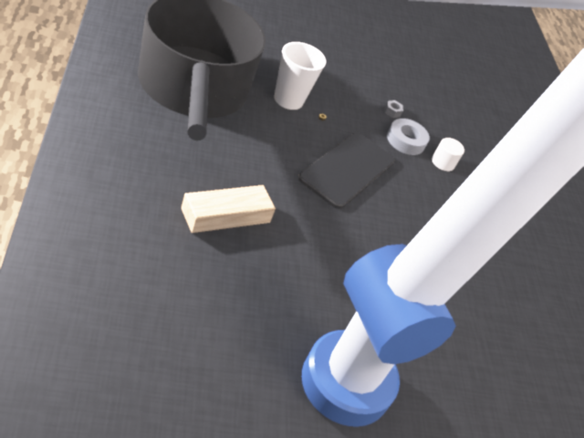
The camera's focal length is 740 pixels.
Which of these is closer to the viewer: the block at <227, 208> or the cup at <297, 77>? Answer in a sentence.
The block at <227, 208> and the cup at <297, 77> differ in depth, and the closer of them is the block.
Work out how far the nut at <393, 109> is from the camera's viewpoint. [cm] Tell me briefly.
The nut at <393, 109> is at a depth of 117.5 cm.
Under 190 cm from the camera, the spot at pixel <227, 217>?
Yes.
